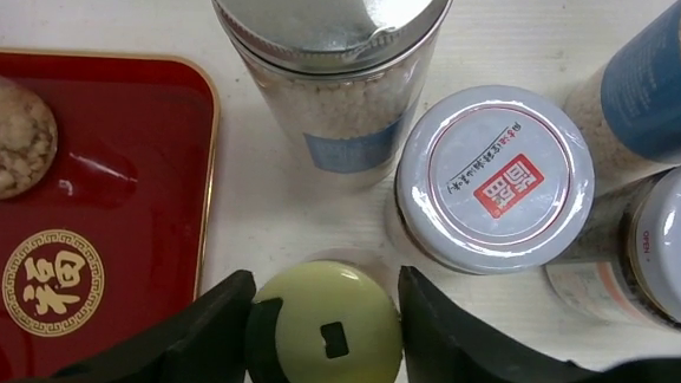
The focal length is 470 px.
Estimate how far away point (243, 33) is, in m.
0.101
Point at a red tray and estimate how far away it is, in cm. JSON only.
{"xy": [76, 263], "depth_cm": 24.3}
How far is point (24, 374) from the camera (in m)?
0.237
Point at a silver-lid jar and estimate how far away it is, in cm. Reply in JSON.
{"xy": [496, 176], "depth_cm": 14.4}
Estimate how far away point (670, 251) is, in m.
0.139
